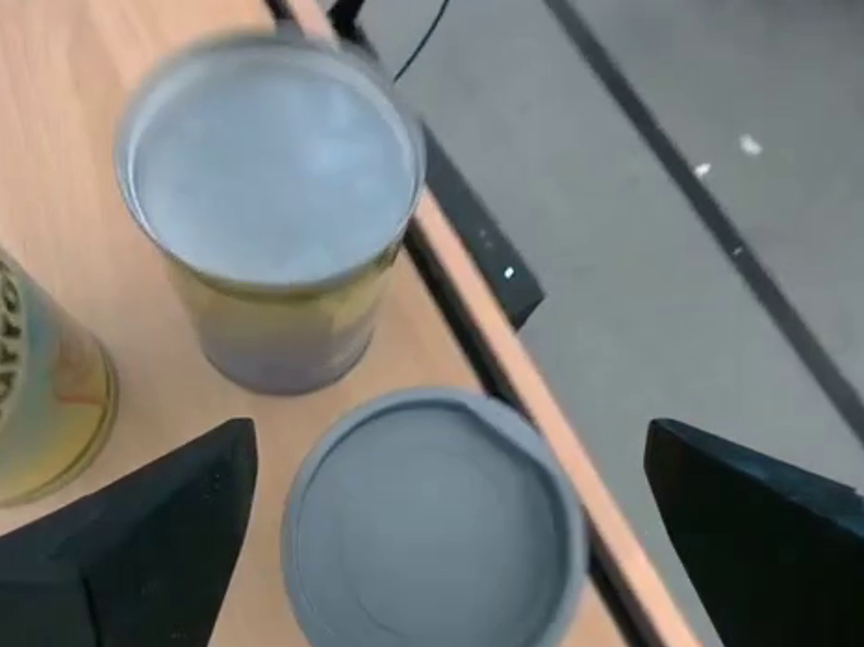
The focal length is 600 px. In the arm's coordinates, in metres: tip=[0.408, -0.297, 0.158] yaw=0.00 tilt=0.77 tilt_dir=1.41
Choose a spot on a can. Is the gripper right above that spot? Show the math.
Can: at (434, 527)
Spot straight below the gripper: (432, 467)
Error right in the image ~ 0.000 m
Error up in the image ~ -0.013 m
Image right, in the arm's axes = (cos(yaw), sin(yaw)) = (cos(0.00), sin(0.00)) = (1.000, 0.000)
Image up, in the arm's axes = (-sin(yaw), cos(yaw)) = (0.000, 1.000)
Move = error right * image right + error up * image up = 0.000 * (1.000, 0.000) + (-0.013) * (0.000, 1.000) = (0.000, -0.013) m
New position = tip + move = (0.408, -0.297) + (0.000, -0.013) = (0.408, -0.310) m
Length of the move = sqrt(0.000**2 + (-0.013)**2) = 0.013 m
Lined up (within 0.02 m)? 0.013 < 0.02, so yes
